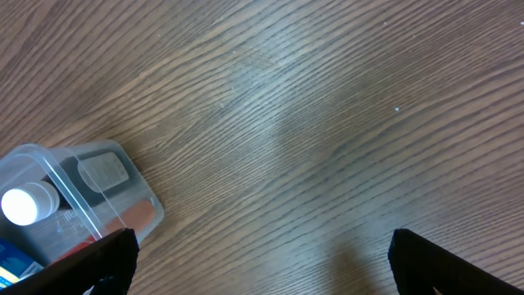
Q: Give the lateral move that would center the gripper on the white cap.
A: left by 171 millimetres
